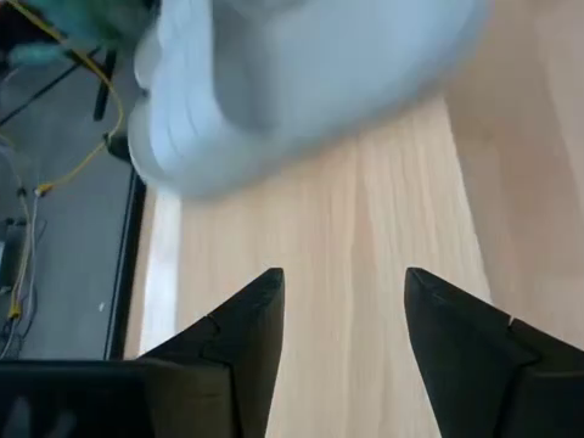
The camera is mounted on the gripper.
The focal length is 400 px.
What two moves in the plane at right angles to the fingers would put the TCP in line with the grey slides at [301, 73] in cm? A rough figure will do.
Left: 1 cm, up: 6 cm
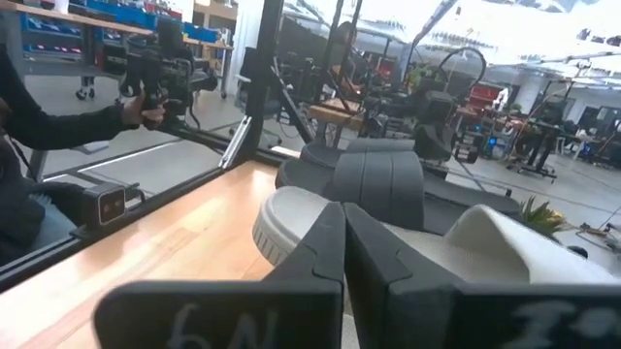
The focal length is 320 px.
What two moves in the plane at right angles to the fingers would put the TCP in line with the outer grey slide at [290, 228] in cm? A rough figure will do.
Left: 2 cm, down: 3 cm
